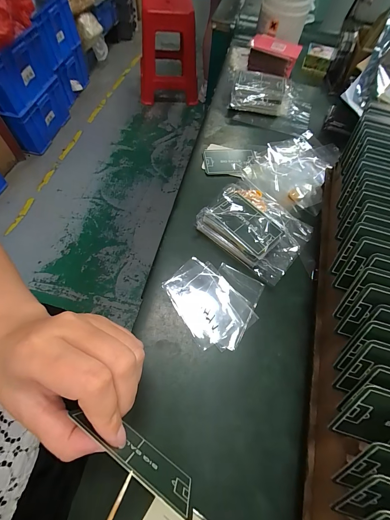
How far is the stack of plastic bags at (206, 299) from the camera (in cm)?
28.0
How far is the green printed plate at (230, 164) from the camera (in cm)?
38.9
